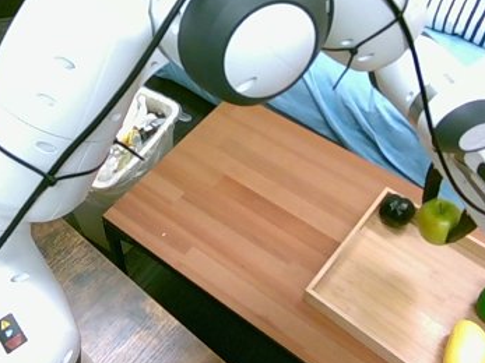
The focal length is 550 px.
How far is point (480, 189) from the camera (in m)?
0.758
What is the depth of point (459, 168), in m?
0.796
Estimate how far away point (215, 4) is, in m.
0.364
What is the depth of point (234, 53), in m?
0.369
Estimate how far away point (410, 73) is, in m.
0.687
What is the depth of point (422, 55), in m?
0.691
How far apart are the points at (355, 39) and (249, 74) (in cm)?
15.8
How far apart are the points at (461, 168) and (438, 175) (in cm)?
7.4
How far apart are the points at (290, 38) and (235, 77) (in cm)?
4.5
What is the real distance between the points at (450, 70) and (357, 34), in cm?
24.9
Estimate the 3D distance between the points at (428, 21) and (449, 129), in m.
0.186
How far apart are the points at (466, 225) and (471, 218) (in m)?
0.023
